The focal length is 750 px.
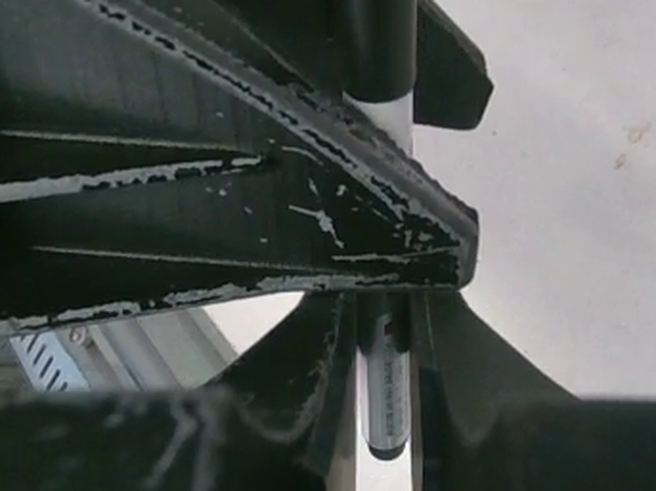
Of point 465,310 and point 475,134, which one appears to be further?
point 475,134

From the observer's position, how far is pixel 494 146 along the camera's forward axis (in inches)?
12.75

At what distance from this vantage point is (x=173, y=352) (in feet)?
1.376

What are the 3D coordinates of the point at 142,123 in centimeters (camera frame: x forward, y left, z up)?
(9.9, 2.4, 1.6)

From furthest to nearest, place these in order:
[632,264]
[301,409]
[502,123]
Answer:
[502,123] → [632,264] → [301,409]

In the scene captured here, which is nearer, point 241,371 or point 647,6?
point 241,371

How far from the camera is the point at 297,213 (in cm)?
10.6

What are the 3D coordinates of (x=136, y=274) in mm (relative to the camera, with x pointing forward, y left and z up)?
(114, 28, -4)

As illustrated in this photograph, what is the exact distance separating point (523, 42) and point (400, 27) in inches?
9.72

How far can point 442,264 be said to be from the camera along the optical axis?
0.359 feet

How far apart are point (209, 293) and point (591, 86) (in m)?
0.239

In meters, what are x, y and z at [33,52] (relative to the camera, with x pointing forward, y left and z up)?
(0.094, 0.037, 0.024)

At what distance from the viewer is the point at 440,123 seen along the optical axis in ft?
0.492

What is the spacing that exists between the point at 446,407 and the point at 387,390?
53 millimetres

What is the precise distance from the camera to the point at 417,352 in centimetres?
9.5

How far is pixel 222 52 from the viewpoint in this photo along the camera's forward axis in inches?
3.48

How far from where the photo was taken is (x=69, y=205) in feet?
0.365

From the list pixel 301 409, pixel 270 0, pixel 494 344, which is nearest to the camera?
pixel 301 409

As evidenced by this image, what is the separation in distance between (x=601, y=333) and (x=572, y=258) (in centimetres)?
3.2

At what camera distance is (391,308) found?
11.7cm

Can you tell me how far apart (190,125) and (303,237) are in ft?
0.075

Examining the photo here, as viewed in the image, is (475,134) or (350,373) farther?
(475,134)

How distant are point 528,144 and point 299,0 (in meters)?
0.197
